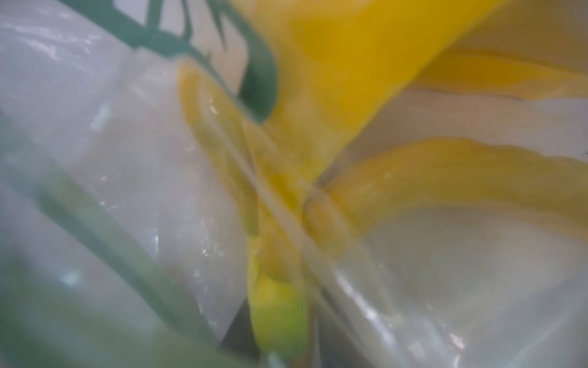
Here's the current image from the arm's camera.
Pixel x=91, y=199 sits 10.0 cm from the camera.
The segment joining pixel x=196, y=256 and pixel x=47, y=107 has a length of 10.6 cm.
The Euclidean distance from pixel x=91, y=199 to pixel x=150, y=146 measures 3.5 cm.
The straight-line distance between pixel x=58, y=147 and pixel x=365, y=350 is 17.7 cm.
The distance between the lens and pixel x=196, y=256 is 10.0 cm.
